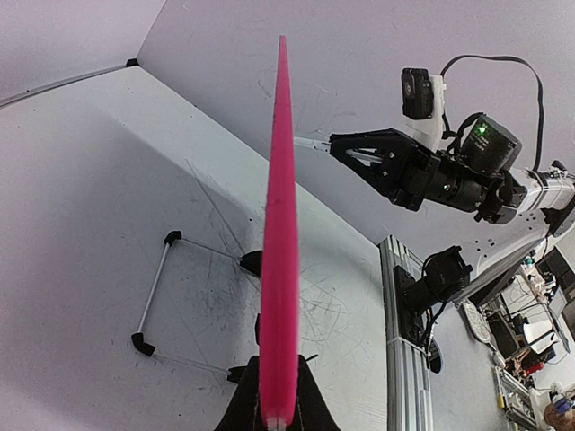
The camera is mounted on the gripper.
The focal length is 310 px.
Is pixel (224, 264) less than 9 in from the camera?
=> No
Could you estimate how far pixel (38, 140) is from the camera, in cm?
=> 30.2
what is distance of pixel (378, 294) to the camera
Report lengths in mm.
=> 564
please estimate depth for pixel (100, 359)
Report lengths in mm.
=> 213
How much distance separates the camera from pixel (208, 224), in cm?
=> 41.3
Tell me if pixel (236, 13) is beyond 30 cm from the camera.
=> Yes
